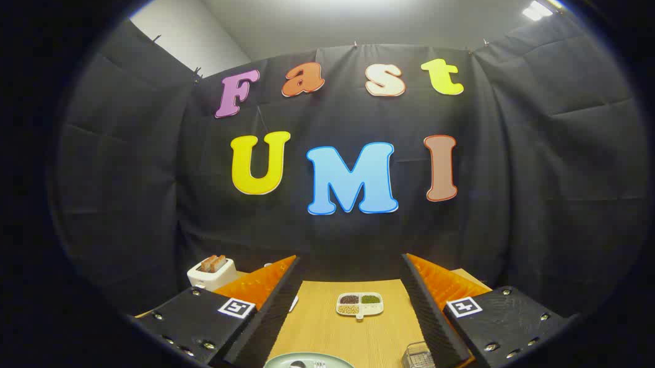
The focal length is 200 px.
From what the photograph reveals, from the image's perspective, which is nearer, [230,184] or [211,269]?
[211,269]

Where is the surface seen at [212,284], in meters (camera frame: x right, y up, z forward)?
(-0.374, -0.355, 0.483)

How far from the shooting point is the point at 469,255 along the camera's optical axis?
2.161 feet

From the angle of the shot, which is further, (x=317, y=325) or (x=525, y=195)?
(x=525, y=195)

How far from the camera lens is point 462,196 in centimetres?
68.5

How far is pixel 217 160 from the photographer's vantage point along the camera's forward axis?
90.2cm

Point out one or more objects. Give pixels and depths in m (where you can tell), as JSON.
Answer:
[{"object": "wire cutlery holder", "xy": [418, 359]}, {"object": "wooden table", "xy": [356, 331]}, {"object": "toaster", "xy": [212, 279], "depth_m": 0.496}]

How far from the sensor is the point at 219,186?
89.2 cm

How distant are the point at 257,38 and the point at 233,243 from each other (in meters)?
2.154

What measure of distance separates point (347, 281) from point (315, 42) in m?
2.248

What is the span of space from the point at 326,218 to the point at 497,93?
3.486 ft

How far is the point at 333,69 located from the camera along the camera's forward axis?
2.652 feet

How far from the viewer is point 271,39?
1.526m

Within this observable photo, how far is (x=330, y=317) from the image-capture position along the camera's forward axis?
1.644 ft

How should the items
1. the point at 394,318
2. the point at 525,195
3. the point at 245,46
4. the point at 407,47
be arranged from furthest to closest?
the point at 245,46 > the point at 407,47 > the point at 525,195 > the point at 394,318

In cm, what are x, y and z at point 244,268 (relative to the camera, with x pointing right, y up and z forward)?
(-41.3, -46.3, 85.1)

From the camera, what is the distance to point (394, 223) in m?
0.734

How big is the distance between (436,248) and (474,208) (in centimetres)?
25.1
